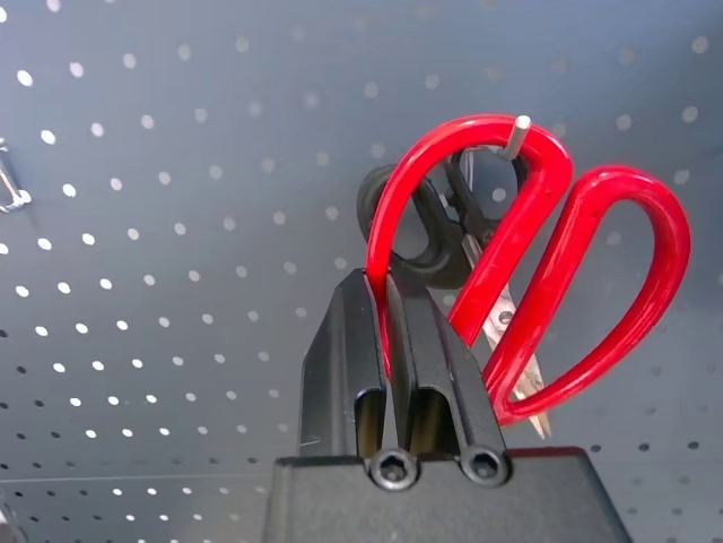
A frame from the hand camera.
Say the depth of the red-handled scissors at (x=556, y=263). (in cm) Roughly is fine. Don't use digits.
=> Fourteen centimetres.
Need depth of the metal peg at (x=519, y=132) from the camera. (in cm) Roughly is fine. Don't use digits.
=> Twelve centimetres.
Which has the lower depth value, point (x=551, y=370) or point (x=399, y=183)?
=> Point (x=399, y=183).
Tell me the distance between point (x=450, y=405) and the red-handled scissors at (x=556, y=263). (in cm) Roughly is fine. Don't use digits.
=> Eight centimetres.
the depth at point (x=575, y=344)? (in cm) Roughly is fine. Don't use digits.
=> Twenty-four centimetres.
